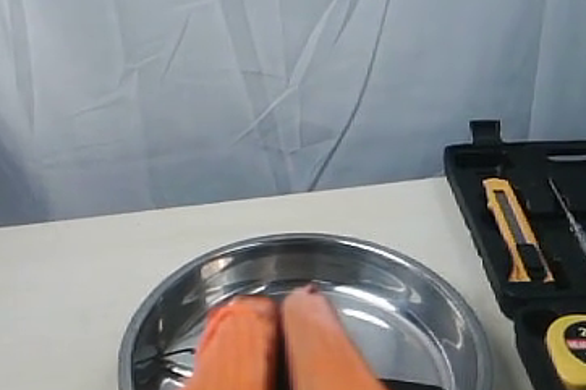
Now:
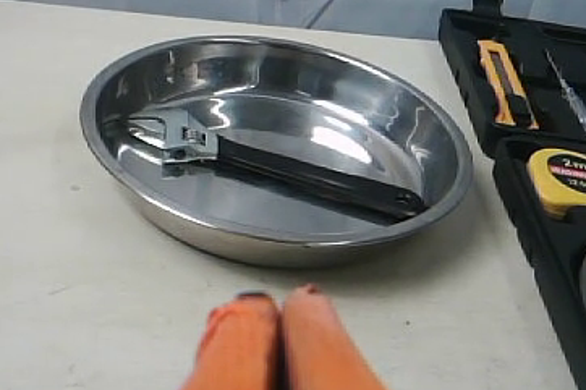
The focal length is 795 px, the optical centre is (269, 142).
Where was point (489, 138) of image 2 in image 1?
[506, 307]
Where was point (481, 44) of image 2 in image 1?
[486, 184]
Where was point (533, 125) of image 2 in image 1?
[548, 277]
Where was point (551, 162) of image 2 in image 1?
[567, 335]
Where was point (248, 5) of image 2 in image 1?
[261, 164]
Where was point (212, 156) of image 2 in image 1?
hidden
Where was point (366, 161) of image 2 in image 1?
[393, 354]
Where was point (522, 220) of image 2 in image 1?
out of view
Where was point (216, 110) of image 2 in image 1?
hidden
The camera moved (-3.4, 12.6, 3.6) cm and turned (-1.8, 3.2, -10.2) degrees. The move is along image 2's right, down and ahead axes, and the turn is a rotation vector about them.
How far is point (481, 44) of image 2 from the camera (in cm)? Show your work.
Match in image 1: (486, 184)
Lens distortion: small
With the camera's turn undone = (486, 184) rotated by (1.8, -3.2, 10.2) degrees = (430, 192)
Disparity in y = 192 - 44 = 148 px
Pixels from centre = 192 - 142 = 50 px
Depth = (focal length * move down - pixels from centre * move ahead) / disparity = (795 * 12.6 - 50 * 3.6) / 148 = (10017 - 180) / 148 = 9837 / 148 = 66.5 cm
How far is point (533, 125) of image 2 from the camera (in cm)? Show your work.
Match in image 1: (548, 277)
Lens distortion: small
With the camera's turn undone = (548, 277) rotated by (1.8, -3.2, 10.2) degrees = (473, 292)
Disparity in y = 292 - 125 = 167 px
Pixels from centre = 292 - 142 = 150 px
Depth = (focal length * move down - pixels from centre * move ahead) / disparity = (795 * 12.6 - 150 * 3.6) / 167 = (10017 - 540) / 167 = 9477 / 167 = 56.7 cm
